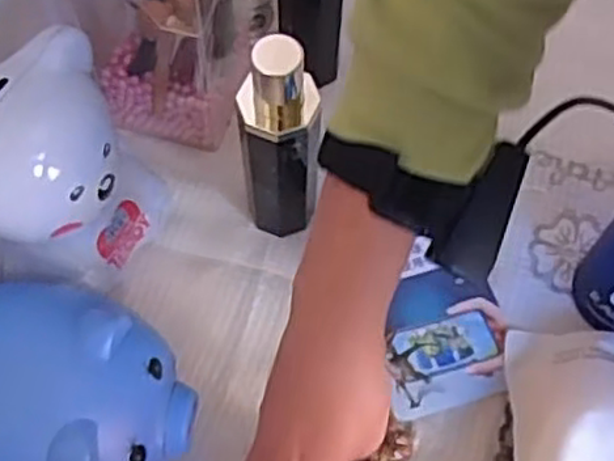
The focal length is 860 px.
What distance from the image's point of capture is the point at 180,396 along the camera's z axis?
47.8cm

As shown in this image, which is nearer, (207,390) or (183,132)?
(207,390)

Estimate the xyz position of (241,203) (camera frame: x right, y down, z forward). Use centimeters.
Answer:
(-4.7, -1.9, 60.8)

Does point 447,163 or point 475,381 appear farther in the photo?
point 475,381

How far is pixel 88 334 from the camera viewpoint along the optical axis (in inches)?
17.66

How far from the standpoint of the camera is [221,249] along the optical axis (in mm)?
593

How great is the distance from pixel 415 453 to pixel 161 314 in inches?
7.21

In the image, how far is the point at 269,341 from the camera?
1.856 ft

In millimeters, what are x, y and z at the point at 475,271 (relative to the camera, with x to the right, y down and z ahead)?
(82, 20, 426)

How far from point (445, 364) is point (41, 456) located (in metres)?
0.254

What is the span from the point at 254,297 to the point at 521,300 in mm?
177

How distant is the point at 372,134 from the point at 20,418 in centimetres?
22.2

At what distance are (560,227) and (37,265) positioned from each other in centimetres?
35.1

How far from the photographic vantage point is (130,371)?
45.4 cm

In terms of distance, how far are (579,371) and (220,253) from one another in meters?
0.242

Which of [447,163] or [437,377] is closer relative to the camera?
[447,163]

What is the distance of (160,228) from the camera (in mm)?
593

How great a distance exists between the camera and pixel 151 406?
0.460 meters

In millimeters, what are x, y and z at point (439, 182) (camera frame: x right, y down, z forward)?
(59, -21, 385)

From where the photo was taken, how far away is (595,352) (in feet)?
1.783

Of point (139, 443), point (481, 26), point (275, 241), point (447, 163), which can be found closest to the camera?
point (481, 26)

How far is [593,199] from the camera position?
0.614 m

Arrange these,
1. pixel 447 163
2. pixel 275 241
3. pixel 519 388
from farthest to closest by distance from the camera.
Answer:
pixel 275 241, pixel 519 388, pixel 447 163
